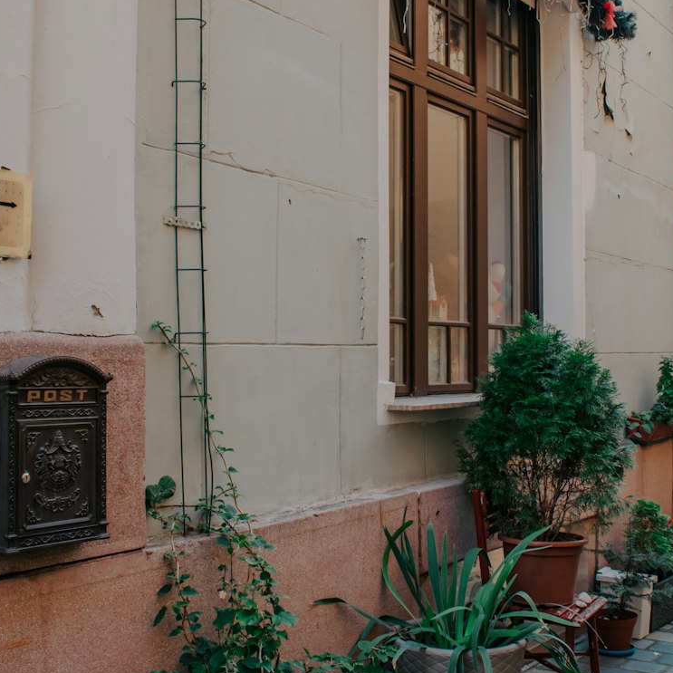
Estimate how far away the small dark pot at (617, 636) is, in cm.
554.7
